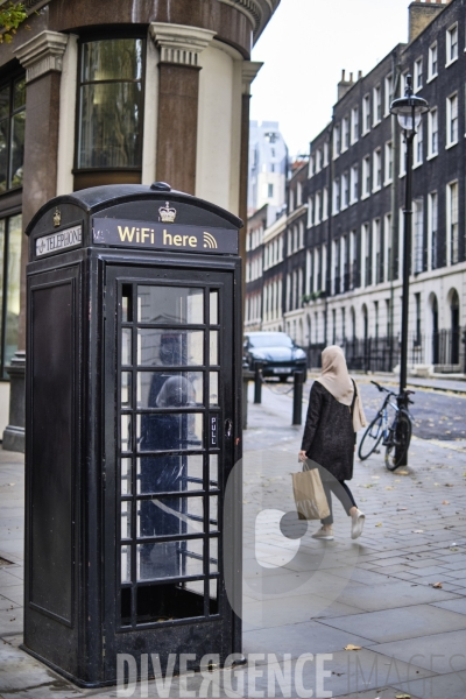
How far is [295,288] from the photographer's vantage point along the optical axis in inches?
2889

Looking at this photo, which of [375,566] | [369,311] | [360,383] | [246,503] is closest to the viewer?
[375,566]

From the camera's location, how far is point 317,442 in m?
8.41

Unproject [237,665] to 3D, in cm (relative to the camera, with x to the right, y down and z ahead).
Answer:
(2, 160, 493)

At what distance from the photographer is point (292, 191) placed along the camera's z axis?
75.1 meters

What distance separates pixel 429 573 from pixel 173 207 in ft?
11.7

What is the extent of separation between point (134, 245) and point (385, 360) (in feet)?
143

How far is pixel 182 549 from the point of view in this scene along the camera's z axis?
4941 millimetres

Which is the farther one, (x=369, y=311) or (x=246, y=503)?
(x=369, y=311)

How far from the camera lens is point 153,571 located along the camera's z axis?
4891mm

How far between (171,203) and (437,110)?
41.0 metres

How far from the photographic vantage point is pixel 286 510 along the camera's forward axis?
9.74 m

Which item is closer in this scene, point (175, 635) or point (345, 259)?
point (175, 635)

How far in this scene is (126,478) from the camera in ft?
15.7

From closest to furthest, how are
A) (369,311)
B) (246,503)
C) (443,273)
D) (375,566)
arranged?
(375,566) → (246,503) → (443,273) → (369,311)

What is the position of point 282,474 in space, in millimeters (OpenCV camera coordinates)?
(620, 1567, 12195)

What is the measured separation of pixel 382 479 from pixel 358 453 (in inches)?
76.4

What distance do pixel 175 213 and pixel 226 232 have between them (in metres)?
0.32

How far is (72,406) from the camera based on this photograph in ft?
15.6

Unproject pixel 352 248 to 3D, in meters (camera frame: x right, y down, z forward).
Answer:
(7.02, -5.93, 57.31)

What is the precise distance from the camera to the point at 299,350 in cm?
3012

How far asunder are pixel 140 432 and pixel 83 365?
46 centimetres

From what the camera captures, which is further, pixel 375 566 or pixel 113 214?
pixel 375 566
